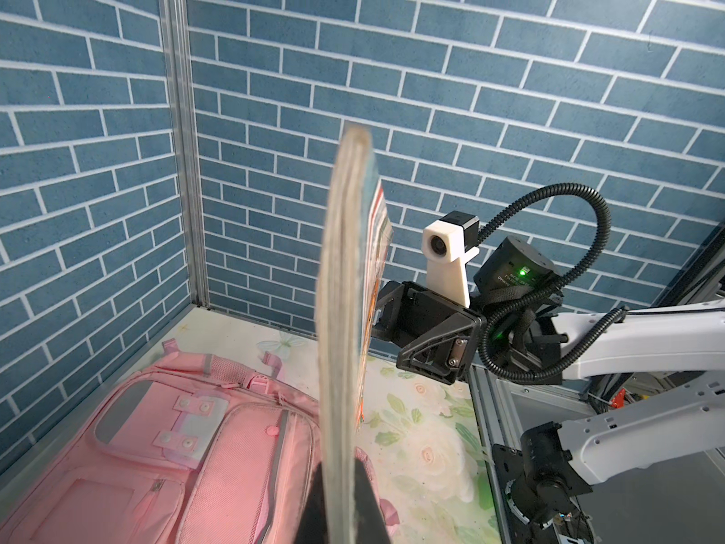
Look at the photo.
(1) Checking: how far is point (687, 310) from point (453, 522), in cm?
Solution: About 40.3 cm.
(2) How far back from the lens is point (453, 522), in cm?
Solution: About 46.9 cm.
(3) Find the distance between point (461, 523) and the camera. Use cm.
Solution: About 47.0 cm.
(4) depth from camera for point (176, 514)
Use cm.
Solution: About 34.4 cm.
